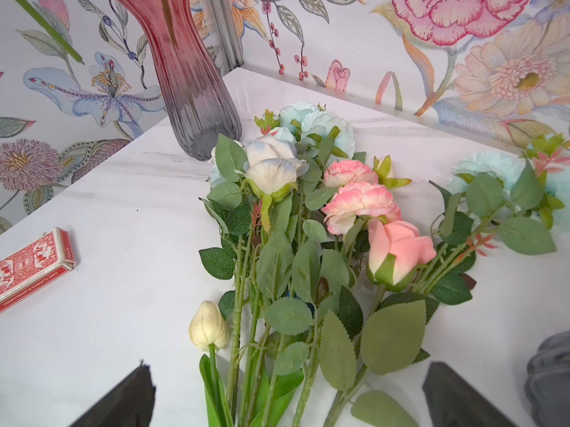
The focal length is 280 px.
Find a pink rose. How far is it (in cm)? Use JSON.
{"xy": [361, 198], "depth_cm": 26.1}
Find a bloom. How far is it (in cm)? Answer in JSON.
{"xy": [443, 17], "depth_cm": 34.6}
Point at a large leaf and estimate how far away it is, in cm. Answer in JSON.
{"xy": [377, 409], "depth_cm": 21.6}
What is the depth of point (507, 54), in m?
0.328
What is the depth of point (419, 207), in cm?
33.3
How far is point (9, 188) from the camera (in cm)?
45.5
